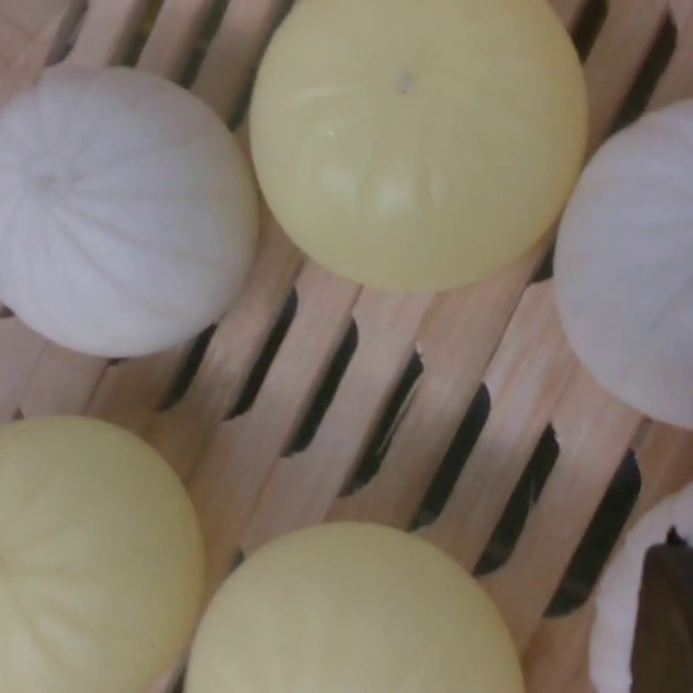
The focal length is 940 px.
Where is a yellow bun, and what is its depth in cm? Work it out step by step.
Location: (353, 653)
Edge pixels: (198, 634), (508, 634)
Span in the image = 508 - 198 = 310 px
Physical span ≈ 5.0 cm
Depth = focal length · physical span / span in the image = 940 · 5.0 / 310 = 15.2 cm
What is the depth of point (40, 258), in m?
0.16
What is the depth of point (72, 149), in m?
0.16
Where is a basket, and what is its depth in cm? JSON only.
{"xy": [362, 404], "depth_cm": 18.1}
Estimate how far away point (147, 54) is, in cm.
19.1
